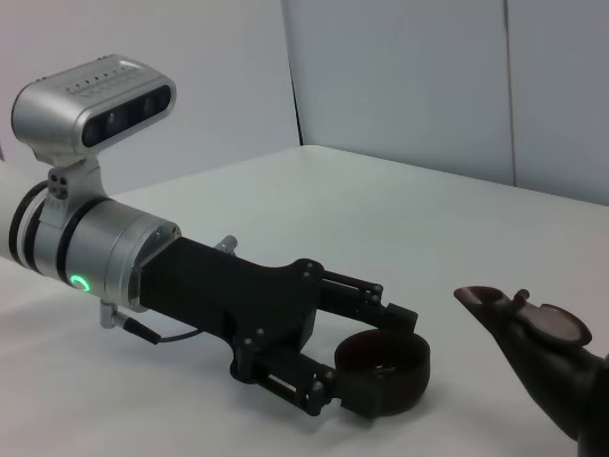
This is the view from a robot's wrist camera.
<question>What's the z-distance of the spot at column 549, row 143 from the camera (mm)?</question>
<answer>653mm.</answer>
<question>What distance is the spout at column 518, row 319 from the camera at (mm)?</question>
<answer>249mm.</answer>
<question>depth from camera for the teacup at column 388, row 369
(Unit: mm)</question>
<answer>371mm.</answer>
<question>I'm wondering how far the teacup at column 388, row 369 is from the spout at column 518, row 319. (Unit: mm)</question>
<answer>133mm.</answer>
